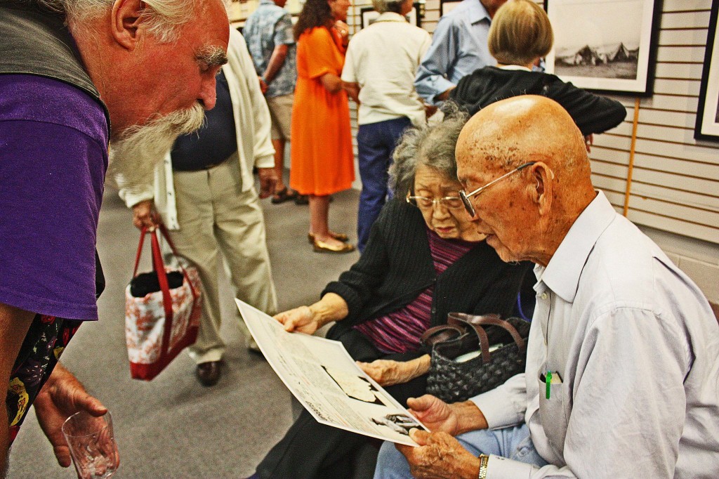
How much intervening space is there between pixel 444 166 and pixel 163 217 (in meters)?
1.51

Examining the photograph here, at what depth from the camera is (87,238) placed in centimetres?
72

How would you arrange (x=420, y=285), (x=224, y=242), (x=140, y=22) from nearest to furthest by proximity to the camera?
(x=140, y=22), (x=420, y=285), (x=224, y=242)

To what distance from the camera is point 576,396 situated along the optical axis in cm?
104

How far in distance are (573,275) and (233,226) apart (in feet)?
6.92

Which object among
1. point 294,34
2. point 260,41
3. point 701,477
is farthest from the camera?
point 260,41

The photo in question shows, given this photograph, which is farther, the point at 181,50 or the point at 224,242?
the point at 224,242

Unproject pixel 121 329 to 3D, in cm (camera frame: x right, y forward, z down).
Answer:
(-150, 365, 57)

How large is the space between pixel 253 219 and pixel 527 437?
1936mm

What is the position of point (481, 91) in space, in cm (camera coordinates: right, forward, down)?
(53, 255, -65)

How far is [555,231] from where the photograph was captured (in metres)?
1.17

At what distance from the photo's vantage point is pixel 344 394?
1.39 m

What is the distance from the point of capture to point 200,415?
277cm

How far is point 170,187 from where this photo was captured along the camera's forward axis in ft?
8.70

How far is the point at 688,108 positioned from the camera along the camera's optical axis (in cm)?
311

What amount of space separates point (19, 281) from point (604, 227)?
0.97m

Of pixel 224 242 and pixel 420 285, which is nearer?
pixel 420 285

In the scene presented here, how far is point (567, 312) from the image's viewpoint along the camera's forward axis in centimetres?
116

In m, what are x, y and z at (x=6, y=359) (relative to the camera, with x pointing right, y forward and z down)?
(-0.42, 0.69, 0.14)

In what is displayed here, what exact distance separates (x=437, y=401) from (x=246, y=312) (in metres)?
0.55

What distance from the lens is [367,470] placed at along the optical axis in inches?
60.4

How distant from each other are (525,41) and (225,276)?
9.21ft

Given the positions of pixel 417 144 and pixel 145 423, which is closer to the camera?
pixel 417 144
